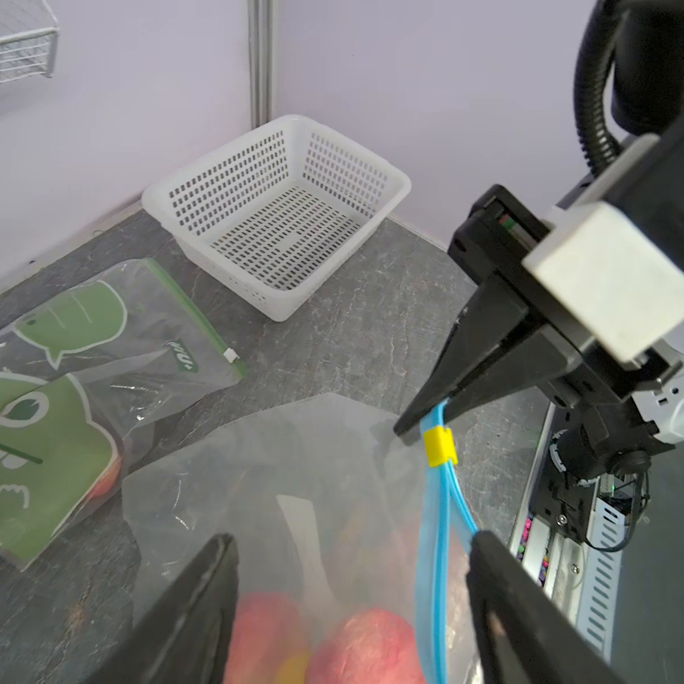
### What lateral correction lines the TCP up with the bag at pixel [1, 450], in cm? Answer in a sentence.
The side-to-side move that centers the gripper on the bag at pixel [1, 450] is 30.4 centimeters to the left.

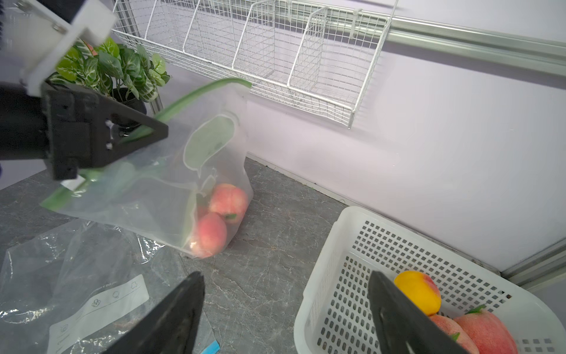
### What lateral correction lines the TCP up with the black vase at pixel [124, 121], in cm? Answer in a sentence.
The side-to-side move that centers the gripper on the black vase at pixel [124, 121] is 15.2 centimeters to the left.

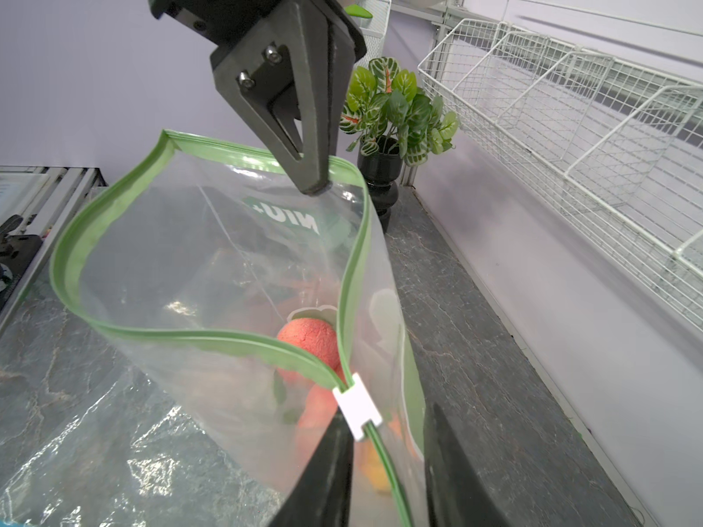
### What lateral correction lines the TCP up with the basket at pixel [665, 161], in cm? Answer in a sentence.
The side-to-side move that centers the gripper on the basket at pixel [665, 161] is 31.3 centimeters to the right.

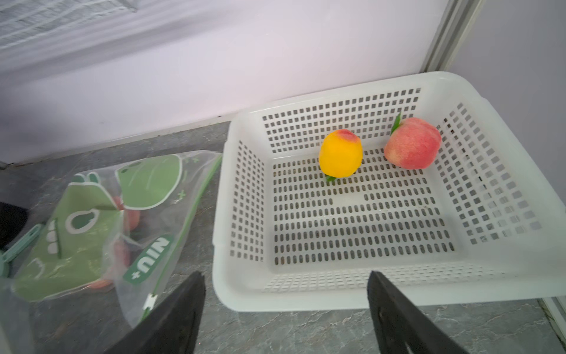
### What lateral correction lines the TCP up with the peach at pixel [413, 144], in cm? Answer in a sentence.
The side-to-side move that centers the gripper on the peach at pixel [413, 144] is 18.1 centimeters to the right.

